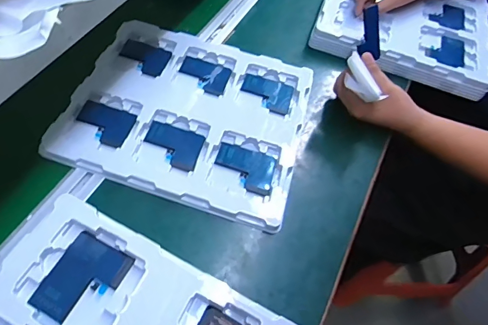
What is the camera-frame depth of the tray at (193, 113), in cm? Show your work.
Opposite edges: (41, 139), (283, 217)
Actual size across the view ~ 36.7 cm
Size in the image = sqrt((283 - 41)**2 + (217 - 139)**2) = 254 px
Focal length ~ 390 px
Depth = focal length * actual size / size in the image = 390 * 36.7 / 254 = 56.4 cm
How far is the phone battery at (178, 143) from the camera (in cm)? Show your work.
Opposite edges: (145, 134), (199, 155)
Actual size across the view ~ 7.8 cm
Size in the image = sqrt((199 - 145)**2 + (155 - 134)**2) = 58 px
Depth = focal length * actual size / size in the image = 390 * 7.8 / 58 = 52.4 cm
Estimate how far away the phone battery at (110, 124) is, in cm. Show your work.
Opposite edges: (80, 110), (129, 134)
Actual size across the view ~ 7.6 cm
Size in the image = sqrt((129 - 80)**2 + (134 - 110)**2) = 55 px
Depth = focal length * actual size / size in the image = 390 * 7.6 / 55 = 53.9 cm
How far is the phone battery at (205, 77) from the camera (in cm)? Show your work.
Opposite edges: (181, 65), (227, 84)
Actual size across the view ~ 7.7 cm
Size in the image = sqrt((227 - 181)**2 + (84 - 65)**2) = 50 px
Depth = focal length * actual size / size in the image = 390 * 7.7 / 50 = 60.1 cm
